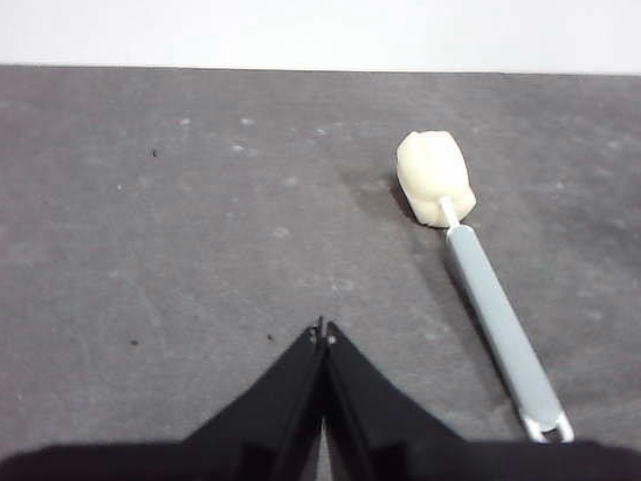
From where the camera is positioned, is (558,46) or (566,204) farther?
(558,46)

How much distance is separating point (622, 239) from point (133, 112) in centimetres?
48.5

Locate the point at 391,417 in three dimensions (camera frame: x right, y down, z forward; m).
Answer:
(0.011, 0.028, 0.086)

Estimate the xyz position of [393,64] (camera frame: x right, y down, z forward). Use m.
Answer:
(0.106, -0.255, 0.768)

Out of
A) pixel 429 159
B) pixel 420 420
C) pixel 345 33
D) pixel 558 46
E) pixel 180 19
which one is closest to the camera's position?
pixel 420 420

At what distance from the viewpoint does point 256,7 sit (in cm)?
68.5

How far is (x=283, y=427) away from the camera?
0.274 feet

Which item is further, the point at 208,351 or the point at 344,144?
the point at 344,144

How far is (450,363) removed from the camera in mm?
295

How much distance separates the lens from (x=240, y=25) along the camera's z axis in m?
0.694

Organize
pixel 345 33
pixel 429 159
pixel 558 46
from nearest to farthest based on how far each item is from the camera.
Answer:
pixel 429 159 < pixel 345 33 < pixel 558 46

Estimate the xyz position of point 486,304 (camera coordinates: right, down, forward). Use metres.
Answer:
(0.096, 0.037, 0.308)

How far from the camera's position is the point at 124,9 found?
2.151ft

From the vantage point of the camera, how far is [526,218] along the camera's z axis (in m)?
0.447

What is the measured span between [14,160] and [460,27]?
1.962 feet

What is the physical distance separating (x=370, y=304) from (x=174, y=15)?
0.517 metres

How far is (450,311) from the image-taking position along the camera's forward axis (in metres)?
0.332

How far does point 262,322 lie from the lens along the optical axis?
12.20 inches

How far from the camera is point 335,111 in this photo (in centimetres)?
62.4

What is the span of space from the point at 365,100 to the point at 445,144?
0.276 m

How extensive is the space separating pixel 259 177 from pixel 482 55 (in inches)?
19.11

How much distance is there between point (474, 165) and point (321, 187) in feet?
0.563

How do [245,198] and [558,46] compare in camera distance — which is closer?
[245,198]
